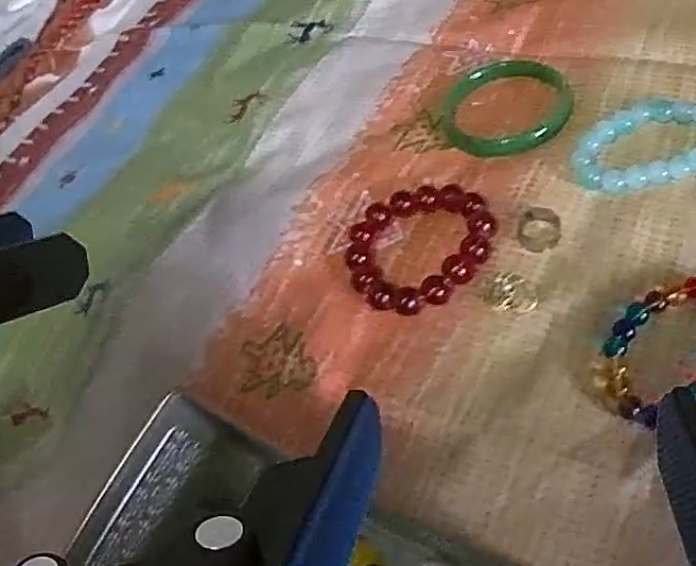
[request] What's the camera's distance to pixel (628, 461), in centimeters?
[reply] 21.1 cm.
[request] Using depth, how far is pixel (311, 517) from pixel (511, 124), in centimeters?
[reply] 28.8 cm.
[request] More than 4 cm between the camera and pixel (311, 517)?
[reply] Yes.
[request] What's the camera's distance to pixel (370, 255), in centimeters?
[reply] 31.4 cm.
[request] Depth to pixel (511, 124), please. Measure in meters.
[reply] 0.334 m.
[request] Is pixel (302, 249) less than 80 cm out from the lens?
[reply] Yes.
